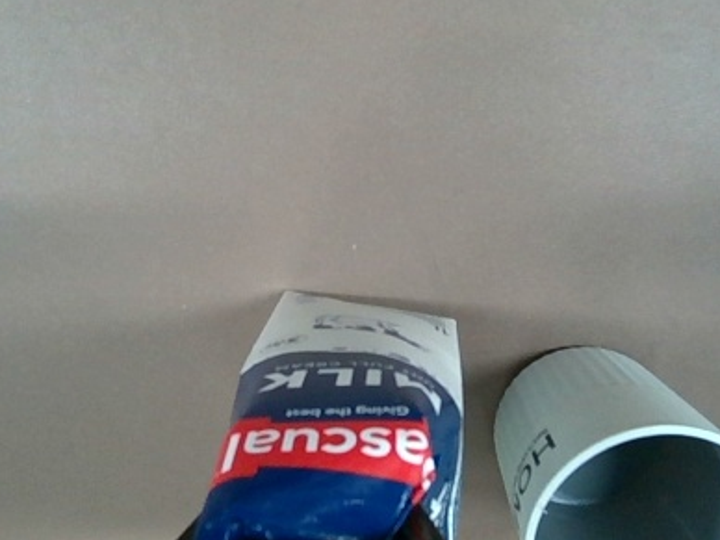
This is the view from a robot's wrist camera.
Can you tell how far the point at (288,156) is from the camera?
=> 30.0 cm.
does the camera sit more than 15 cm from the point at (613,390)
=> Yep.
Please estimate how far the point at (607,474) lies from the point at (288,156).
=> 19.4 cm.
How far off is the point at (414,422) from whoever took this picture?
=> 15.8 cm.
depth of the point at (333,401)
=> 16.2 cm.
